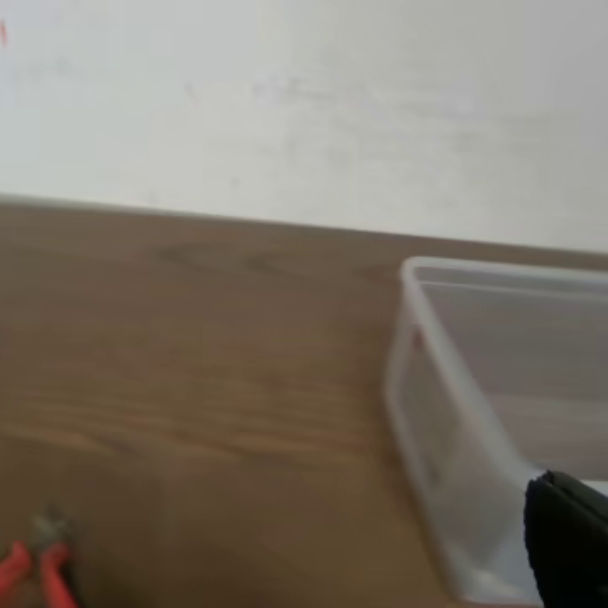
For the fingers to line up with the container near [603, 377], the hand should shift 25.1 cm right.
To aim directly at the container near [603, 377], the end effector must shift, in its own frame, down.
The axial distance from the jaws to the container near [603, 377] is 26.4 cm.
